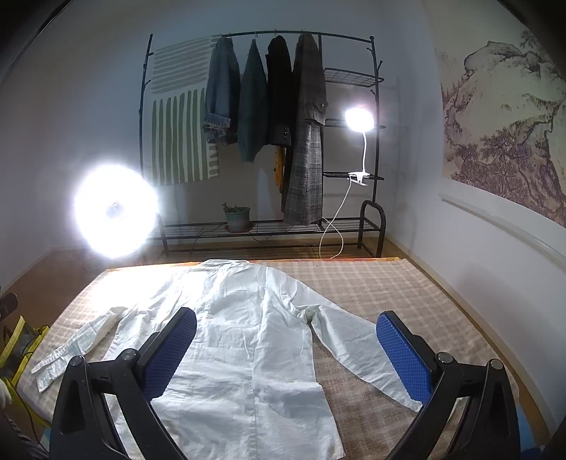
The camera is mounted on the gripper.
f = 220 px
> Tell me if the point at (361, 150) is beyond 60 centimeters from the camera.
Yes
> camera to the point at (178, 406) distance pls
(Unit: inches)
9.6 inches
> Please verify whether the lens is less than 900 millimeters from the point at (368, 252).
No
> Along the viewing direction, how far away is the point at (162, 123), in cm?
92.9 centimeters
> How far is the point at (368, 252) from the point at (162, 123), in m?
1.520 meters
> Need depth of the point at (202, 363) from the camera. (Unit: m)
0.335 meters
